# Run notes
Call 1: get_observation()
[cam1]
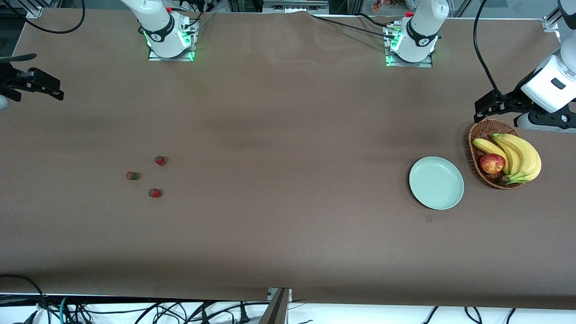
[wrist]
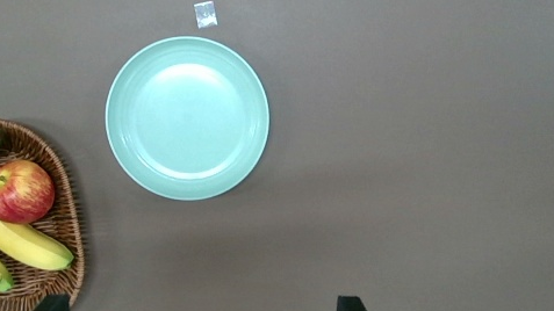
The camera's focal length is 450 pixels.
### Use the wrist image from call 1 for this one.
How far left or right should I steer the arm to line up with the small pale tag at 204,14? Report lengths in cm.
left: 2.6

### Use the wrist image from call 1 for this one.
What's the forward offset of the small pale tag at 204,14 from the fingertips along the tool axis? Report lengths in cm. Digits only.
40.7

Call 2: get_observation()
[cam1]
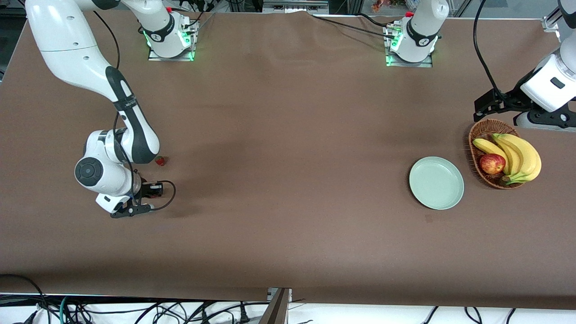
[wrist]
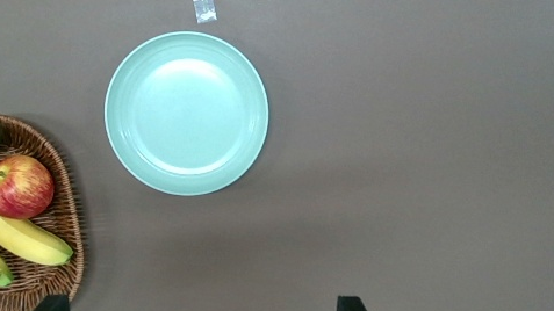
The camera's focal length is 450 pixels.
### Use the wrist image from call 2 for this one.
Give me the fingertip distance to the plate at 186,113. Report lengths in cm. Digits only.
40.8

